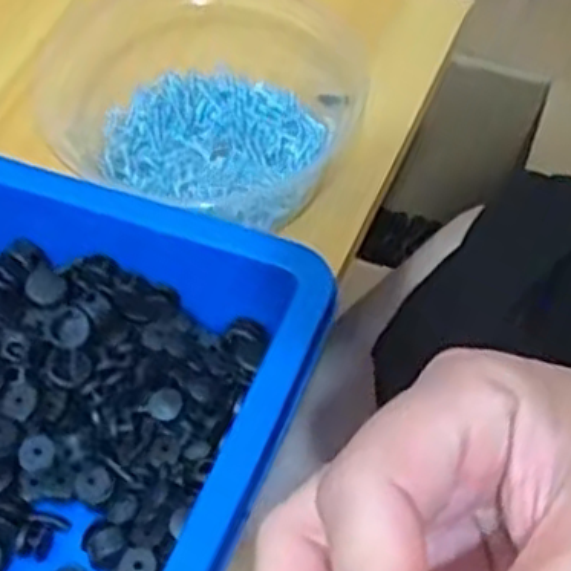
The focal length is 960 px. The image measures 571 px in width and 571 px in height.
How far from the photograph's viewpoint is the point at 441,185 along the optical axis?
99.1cm

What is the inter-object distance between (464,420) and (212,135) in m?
0.304

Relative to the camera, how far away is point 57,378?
36.8cm

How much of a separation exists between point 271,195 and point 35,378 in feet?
0.428

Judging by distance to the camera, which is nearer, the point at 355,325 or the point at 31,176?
the point at 31,176

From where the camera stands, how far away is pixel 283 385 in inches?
13.27

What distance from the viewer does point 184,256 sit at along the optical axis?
364mm

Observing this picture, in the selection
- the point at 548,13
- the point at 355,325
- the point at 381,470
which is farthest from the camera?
the point at 548,13

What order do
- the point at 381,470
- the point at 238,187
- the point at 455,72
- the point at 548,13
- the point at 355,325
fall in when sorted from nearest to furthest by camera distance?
the point at 381,470 → the point at 238,187 → the point at 355,325 → the point at 455,72 → the point at 548,13

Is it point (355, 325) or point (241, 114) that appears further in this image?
point (355, 325)

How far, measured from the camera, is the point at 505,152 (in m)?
0.950

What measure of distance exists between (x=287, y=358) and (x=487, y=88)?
24.51 inches

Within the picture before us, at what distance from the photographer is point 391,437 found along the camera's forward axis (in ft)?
0.579

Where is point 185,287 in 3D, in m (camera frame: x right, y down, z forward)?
(-0.039, 0.001, 0.378)

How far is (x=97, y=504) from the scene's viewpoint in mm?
352

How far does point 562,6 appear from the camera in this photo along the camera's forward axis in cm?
130.7

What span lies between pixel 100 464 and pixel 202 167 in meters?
0.158

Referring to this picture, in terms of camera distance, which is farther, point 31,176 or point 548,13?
point 548,13

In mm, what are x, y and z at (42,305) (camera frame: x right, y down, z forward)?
(-96, 8, 383)

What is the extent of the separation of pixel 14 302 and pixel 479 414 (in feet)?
0.817

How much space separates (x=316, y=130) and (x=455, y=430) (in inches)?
11.25

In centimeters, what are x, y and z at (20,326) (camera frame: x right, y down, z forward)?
(-10.4, 1.7, 38.4)

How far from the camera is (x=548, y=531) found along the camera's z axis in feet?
0.556
